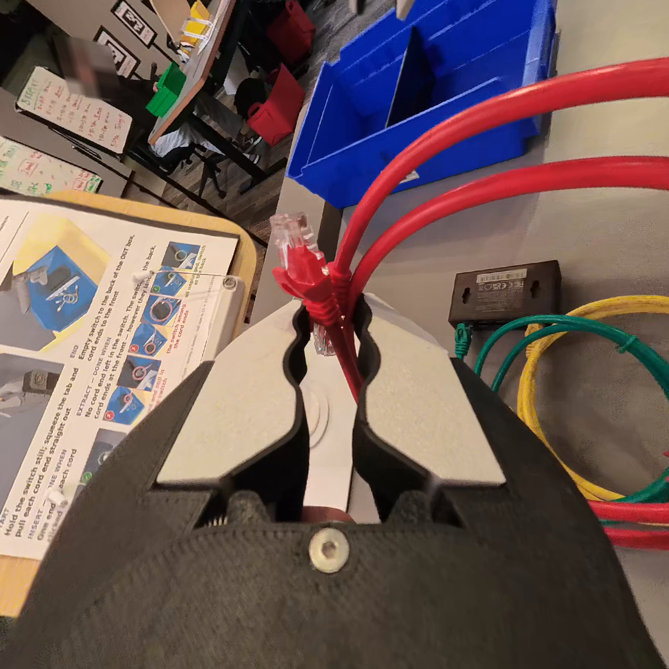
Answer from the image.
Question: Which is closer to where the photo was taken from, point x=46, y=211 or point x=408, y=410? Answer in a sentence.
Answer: That's point x=408, y=410.

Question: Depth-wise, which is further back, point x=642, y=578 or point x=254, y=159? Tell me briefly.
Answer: Farther: point x=254, y=159

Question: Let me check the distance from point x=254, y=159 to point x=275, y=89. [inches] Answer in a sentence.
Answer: It's about 22.2 inches.

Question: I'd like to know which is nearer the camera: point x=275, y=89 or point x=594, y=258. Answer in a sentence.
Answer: I'd say point x=594, y=258.

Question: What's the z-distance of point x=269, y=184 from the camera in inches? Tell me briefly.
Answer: 94.7 inches or so.

